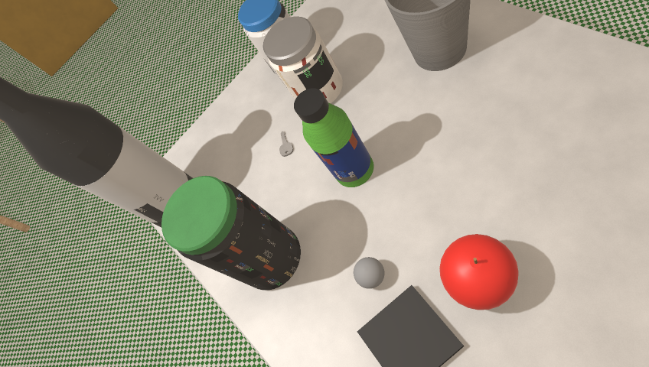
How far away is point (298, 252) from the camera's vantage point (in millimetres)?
479

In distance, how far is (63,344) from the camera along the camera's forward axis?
4.516ft

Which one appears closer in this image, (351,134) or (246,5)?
(351,134)

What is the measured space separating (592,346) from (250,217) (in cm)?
30.8

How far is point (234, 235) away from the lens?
374 mm

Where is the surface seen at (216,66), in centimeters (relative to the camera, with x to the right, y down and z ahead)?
(-41.9, -45.4, 168.2)

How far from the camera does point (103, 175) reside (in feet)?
1.443

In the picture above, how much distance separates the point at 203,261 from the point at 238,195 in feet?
0.212

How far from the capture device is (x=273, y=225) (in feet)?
1.431

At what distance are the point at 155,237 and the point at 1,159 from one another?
1.076 meters

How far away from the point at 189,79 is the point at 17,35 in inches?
34.40

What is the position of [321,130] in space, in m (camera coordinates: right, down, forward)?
(-0.003, -0.050, 0.410)

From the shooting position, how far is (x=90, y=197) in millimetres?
1624

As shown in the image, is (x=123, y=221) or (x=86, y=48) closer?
(x=123, y=221)

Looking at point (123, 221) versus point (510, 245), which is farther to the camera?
point (123, 221)

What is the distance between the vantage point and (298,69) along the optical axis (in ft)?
1.632

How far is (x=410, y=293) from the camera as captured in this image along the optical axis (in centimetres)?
42.2
